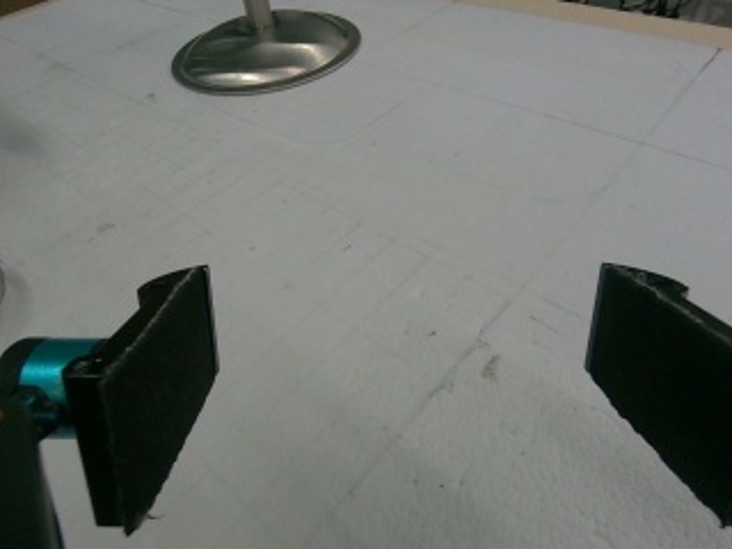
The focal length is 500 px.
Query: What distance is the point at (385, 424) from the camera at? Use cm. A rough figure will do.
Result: Roughly 16 cm from the viewpoint.
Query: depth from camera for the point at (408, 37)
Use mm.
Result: It's about 381 mm away.
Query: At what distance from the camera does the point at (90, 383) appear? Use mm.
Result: 61 mm.
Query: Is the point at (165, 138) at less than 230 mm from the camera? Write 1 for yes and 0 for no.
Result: 0
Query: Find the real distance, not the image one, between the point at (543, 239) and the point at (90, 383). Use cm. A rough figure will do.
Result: Roughly 19 cm.
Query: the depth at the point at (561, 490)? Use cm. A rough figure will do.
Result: I'd estimate 14 cm.
